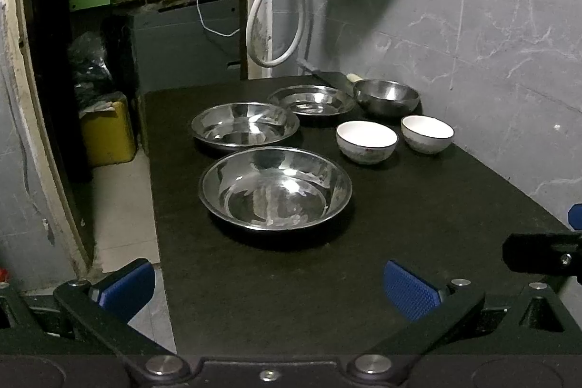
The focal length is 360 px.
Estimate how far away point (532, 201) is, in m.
0.392
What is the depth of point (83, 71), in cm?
157.6
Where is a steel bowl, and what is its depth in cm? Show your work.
Position in the image: (261, 188)
Edges: (198, 189), (351, 189)
Span in the image = 351 - 198 = 153 px
Actual span ~ 16.3 cm
Distance = focal length * actual span / span in the image = 360 * 16.3 / 153 = 38.4 cm
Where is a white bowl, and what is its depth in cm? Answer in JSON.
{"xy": [366, 149], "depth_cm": 45.7}
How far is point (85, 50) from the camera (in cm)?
160.3
